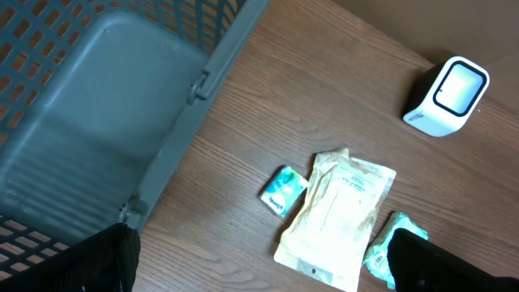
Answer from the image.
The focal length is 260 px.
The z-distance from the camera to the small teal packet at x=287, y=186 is 44 cm.
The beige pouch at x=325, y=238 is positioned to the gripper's right.
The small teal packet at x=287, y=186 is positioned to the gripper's right.
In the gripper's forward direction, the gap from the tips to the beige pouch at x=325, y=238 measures 25 cm.
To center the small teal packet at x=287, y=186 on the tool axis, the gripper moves 4 cm right and 18 cm down.
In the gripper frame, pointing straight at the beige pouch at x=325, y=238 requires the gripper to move down.
